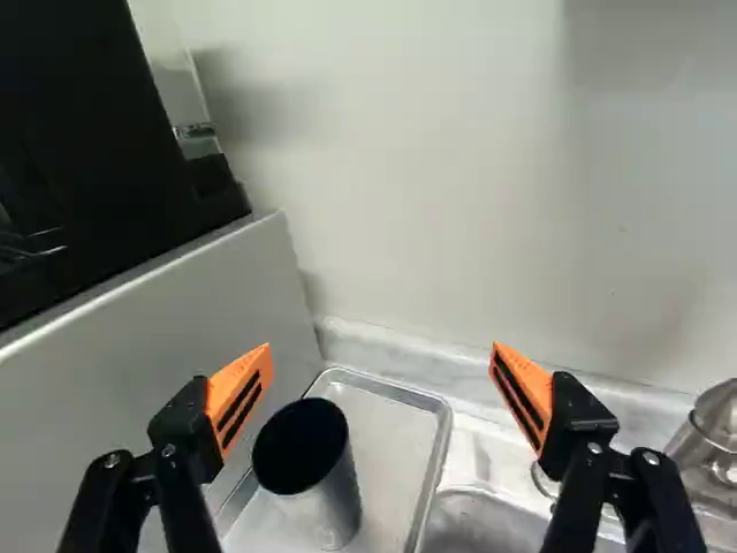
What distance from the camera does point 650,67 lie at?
216mm

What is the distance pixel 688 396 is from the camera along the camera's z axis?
1.104ft

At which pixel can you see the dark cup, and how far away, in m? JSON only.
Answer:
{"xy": [332, 507], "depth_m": 0.253}

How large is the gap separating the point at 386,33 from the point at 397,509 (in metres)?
0.531

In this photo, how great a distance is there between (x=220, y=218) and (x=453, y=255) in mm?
284

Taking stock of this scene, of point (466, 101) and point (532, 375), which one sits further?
point (466, 101)

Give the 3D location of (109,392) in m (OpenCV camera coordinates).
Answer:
(-0.210, 0.081, 0.211)

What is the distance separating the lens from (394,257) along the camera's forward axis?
1.333 ft

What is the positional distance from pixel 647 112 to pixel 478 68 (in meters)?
0.152

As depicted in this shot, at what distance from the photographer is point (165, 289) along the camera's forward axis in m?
0.239

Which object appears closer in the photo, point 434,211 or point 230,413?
point 230,413

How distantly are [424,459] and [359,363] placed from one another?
0.190 m

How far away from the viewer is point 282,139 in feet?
1.241

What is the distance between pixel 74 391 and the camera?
0.191m

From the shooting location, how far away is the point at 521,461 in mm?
378

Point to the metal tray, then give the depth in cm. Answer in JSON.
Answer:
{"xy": [392, 444], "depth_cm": 40.7}

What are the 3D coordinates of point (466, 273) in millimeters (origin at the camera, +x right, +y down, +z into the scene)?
(119, -19, 375)

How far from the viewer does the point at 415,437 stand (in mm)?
411

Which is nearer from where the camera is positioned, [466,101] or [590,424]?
[590,424]
